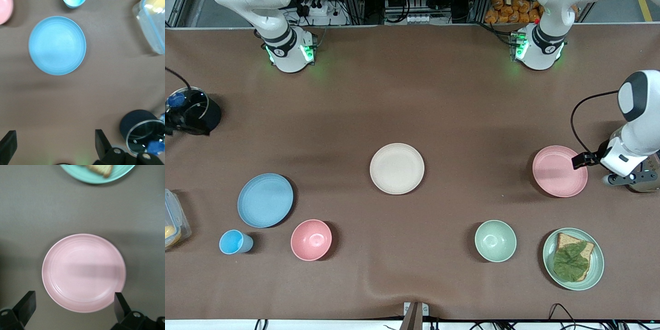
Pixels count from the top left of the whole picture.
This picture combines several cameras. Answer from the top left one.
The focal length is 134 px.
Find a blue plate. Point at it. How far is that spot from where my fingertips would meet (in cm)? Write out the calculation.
Where the fingertips would meet: pixel (56, 131), depth ≈ 16.4 cm
Blue plate: pixel (57, 45), depth ≈ 48.3 cm
Forward = object depth - fingertip depth = 48.3 - 16.4 = 31.9 cm
Right of the fingertips ≈ -1.8 cm
Down from the fingertips ≈ -19.6 cm
Straight-line distance = sqrt(forward^2 + right^2 + down^2) = sqrt(31.9^2 + (-1.8)^2 + (-19.6)^2) = 37.5 cm
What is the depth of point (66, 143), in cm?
61.0
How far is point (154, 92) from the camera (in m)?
0.53
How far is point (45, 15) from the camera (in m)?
0.46
